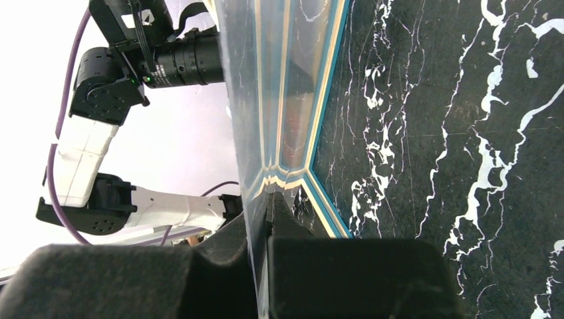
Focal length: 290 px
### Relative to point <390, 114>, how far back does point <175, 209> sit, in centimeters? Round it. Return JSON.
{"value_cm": 30}

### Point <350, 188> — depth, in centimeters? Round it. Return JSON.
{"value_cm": 36}

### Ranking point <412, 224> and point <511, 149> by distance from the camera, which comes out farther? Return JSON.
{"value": "point <412, 224>"}

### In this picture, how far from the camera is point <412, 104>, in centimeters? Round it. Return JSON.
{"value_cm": 24}

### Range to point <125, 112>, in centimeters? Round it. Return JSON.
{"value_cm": 35}

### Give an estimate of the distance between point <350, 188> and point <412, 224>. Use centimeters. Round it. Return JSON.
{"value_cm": 10}

